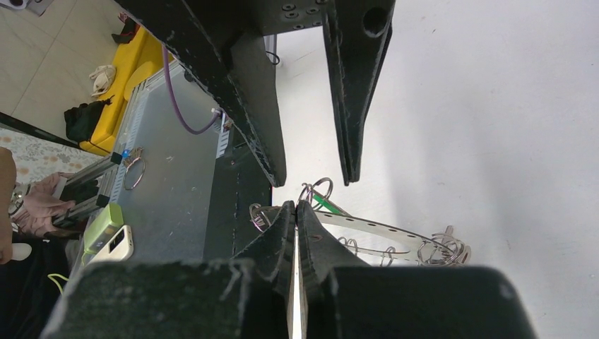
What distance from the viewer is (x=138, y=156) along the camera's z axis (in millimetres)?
755

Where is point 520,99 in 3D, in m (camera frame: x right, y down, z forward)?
(0.234, -0.077, 0.321)

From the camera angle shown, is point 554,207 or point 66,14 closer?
point 554,207

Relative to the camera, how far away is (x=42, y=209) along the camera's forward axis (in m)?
0.83

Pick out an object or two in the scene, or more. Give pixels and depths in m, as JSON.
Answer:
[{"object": "phone", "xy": [113, 241], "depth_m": 0.632}]

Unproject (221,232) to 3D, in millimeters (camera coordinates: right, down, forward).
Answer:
(-124, 95, 480)

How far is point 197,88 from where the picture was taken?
73.7 cm

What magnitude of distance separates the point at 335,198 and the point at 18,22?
3012 mm

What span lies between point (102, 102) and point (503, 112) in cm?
276.6

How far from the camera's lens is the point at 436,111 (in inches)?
14.47

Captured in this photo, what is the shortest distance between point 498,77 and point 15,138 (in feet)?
8.85

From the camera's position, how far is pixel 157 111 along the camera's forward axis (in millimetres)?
811

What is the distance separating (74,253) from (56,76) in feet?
7.20

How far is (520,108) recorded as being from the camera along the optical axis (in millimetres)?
317

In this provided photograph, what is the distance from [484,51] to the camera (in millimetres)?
367

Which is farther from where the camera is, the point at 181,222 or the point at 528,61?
the point at 181,222

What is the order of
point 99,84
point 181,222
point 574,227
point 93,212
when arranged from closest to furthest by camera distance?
point 574,227 → point 181,222 → point 93,212 → point 99,84

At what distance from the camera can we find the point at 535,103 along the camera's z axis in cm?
31.1
